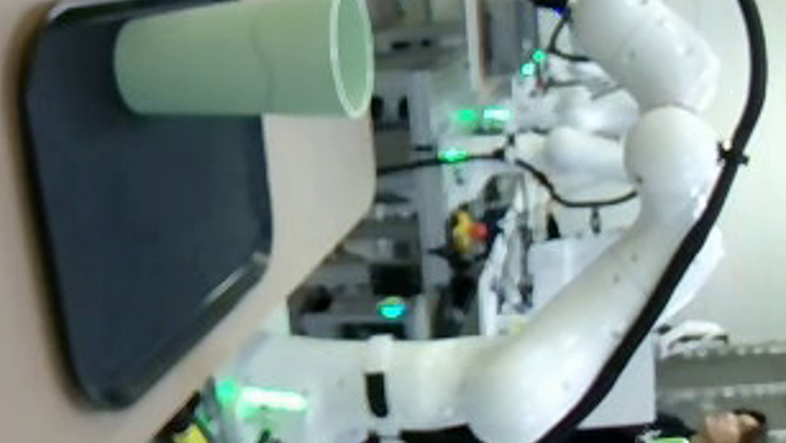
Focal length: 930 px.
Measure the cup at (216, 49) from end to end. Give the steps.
Real size ≈ 17.5 cm
Opposite edges: (116, 49), (372, 49)
Apparent size = 372 − 116 = 256 px
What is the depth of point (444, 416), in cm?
107.4
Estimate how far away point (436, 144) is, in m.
2.49
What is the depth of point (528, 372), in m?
0.99
